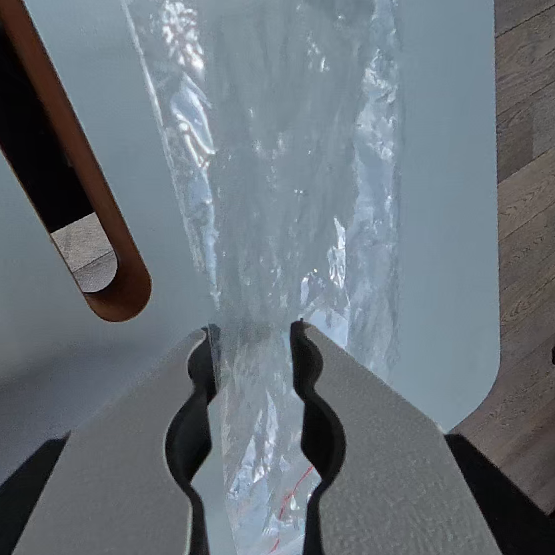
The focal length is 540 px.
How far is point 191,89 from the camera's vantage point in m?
0.141

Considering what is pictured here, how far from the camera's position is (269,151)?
15.1cm

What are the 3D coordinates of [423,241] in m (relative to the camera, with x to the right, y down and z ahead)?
(0.060, -0.012, 0.232)

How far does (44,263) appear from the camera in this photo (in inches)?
5.90

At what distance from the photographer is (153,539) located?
70 millimetres

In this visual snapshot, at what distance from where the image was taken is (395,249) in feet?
0.705

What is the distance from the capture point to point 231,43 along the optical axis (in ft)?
0.487

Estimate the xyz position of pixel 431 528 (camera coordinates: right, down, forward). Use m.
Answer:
(0.022, 0.036, 0.072)

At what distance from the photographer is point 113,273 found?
0.563 ft

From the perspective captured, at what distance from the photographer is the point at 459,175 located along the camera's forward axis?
0.232m

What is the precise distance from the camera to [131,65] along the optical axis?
0.152 meters
